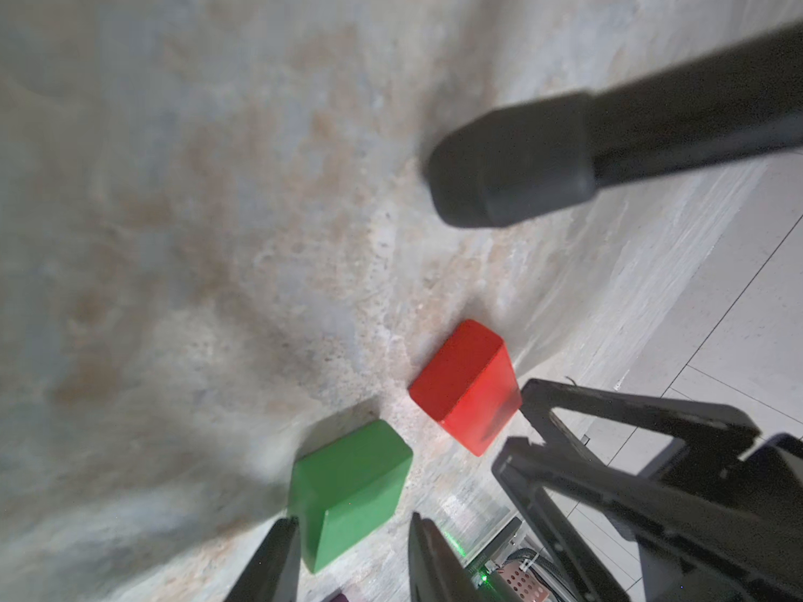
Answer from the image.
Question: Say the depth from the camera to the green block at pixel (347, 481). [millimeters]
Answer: approximately 89 mm

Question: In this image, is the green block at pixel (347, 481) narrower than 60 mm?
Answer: yep

